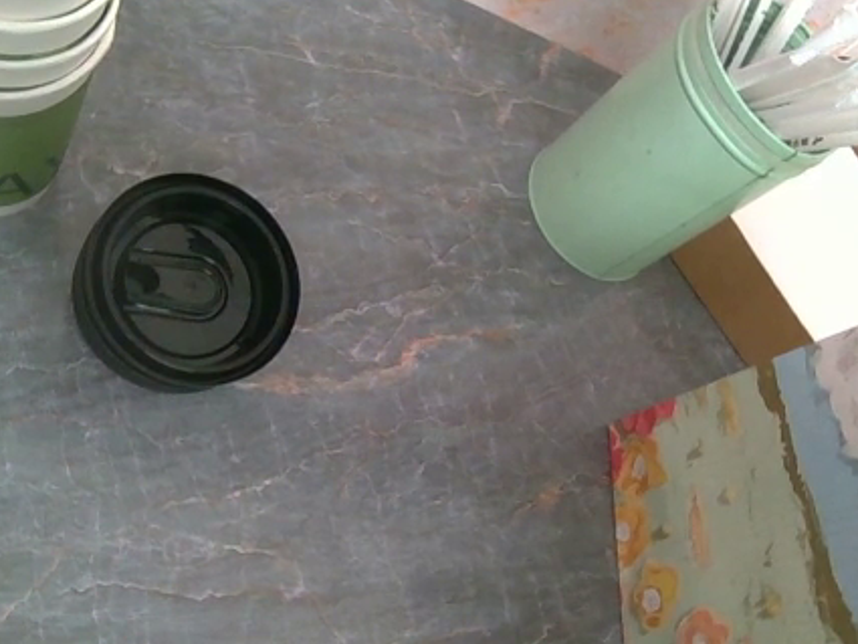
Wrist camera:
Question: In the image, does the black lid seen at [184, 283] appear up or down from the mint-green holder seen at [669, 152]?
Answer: down

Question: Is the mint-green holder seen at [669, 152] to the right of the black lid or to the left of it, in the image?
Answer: right

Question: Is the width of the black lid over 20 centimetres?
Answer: no

